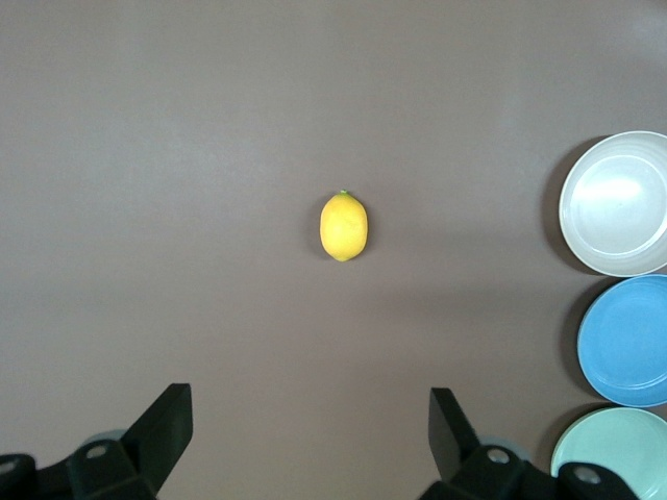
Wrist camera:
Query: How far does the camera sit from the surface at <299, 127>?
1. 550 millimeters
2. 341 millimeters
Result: 1
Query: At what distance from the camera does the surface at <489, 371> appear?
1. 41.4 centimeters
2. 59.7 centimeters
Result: 2
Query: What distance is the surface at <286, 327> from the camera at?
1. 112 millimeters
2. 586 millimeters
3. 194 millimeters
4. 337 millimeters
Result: 2
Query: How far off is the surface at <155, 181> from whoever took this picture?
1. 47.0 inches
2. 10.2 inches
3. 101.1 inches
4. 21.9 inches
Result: 4
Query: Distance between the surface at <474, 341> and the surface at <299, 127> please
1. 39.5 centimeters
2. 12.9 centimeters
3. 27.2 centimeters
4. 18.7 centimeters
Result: 1
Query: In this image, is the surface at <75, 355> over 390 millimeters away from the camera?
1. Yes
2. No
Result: 1
